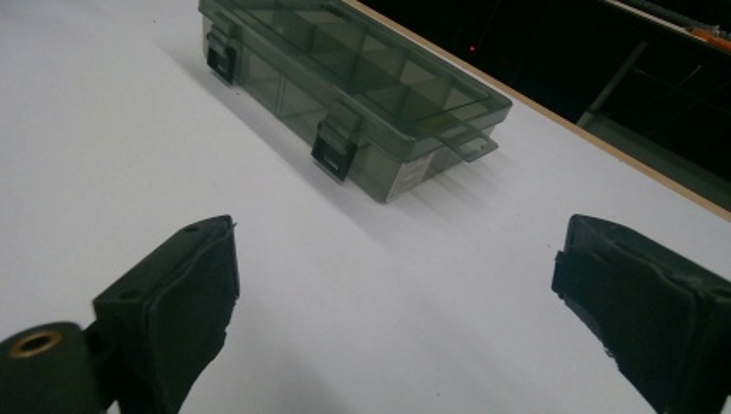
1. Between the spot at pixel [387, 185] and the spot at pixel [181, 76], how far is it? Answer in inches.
6.5 inches
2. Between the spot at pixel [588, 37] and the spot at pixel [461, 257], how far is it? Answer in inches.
69.8 inches
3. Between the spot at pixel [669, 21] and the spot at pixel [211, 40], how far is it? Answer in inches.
56.1 inches
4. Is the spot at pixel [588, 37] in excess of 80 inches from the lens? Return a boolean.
false
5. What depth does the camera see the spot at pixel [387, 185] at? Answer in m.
0.207 metres
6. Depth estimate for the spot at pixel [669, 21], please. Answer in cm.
112.9 centimetres
